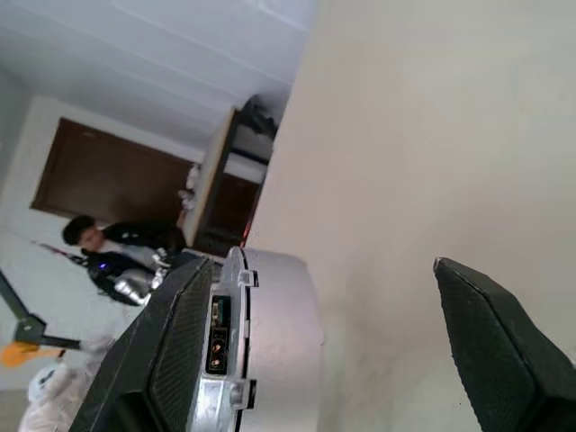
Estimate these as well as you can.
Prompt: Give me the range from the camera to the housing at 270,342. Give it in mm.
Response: 133 millimetres

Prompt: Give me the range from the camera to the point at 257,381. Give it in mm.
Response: 127 millimetres

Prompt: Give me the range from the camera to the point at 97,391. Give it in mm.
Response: 62 millimetres

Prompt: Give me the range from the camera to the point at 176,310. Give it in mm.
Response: 77 millimetres

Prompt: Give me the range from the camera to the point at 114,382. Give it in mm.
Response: 62 millimetres

